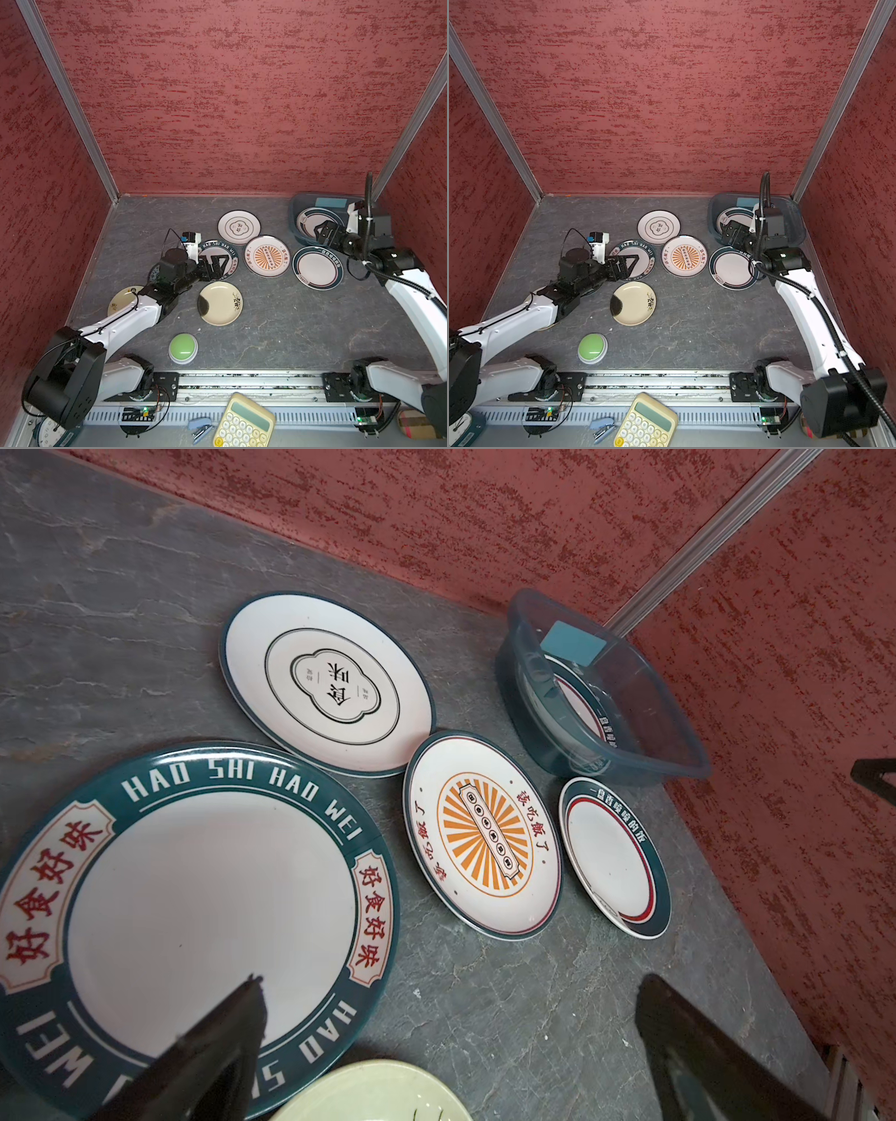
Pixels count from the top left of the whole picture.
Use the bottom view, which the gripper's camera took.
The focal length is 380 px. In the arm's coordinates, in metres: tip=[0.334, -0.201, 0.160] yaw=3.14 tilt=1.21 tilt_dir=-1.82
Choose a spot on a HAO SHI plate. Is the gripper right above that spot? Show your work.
HAO SHI plate: pixel (210, 903)
Going straight down, the gripper lands at: (293, 1054)
Gap right in the image ≈ -0.057 m
Gap up in the image ≈ 0.061 m
Image right, in the arm's axes = (cos(yaw), sin(yaw)) = (cos(3.14), sin(3.14)) = (-1.000, 0.002)
Image up, in the arm's axes = (-sin(yaw), cos(yaw)) = (-0.002, -1.000)
Move = gap right · image right + gap up · image up = -0.057 · (-1.000, 0.002) + 0.061 · (-0.002, -1.000) = (0.057, -0.061) m
Target = tip + move = (0.334, -0.201) + (0.057, -0.061) = (0.391, -0.262) m
Length of the move = √(0.057² + (-0.061)²) = 0.083 m
Lined up (within 0.02 m)? 0.083 ≥ 0.02, so no
